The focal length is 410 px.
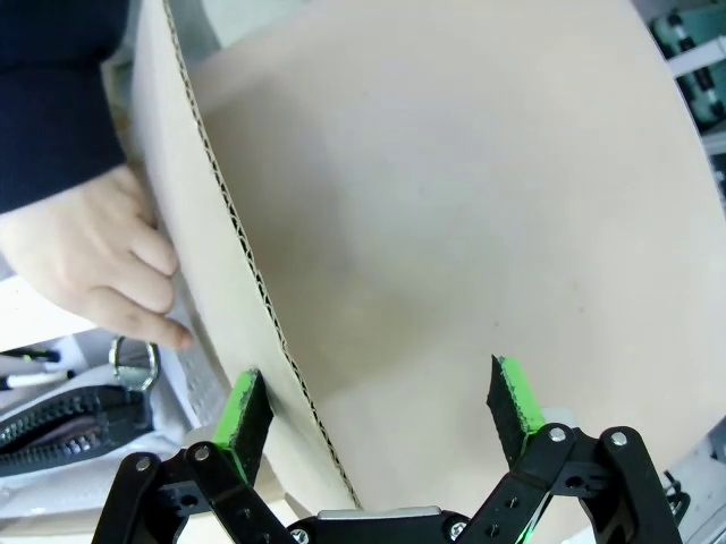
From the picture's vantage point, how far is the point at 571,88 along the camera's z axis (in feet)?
0.985

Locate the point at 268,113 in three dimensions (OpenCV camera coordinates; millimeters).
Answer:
(-74, -130, 297)

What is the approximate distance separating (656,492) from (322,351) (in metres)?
0.274

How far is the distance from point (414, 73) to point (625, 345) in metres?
0.306

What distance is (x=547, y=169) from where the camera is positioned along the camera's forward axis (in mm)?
309

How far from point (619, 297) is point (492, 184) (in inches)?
6.30

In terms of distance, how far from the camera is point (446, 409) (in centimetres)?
33.3

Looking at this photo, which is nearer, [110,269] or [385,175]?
[110,269]

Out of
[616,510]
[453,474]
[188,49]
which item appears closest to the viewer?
[616,510]

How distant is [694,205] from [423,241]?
0.954 ft

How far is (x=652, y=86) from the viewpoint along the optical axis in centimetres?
30.0

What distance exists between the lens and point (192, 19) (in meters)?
0.283

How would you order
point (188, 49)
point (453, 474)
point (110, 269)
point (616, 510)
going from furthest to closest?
point (453, 474)
point (188, 49)
point (110, 269)
point (616, 510)

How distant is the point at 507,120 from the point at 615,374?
25.2 cm

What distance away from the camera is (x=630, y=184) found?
0.313m

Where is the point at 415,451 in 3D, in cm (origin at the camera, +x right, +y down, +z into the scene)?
(4.5, 14.8, 33.8)

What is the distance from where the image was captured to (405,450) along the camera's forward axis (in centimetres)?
33.7

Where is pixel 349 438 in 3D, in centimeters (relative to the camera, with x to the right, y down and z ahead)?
(-1.2, 13.2, 33.3)

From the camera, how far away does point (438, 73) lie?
296 millimetres

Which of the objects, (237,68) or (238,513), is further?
(237,68)

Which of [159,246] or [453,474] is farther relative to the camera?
[453,474]

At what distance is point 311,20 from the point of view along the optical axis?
0.943ft

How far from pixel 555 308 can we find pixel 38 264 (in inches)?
14.77
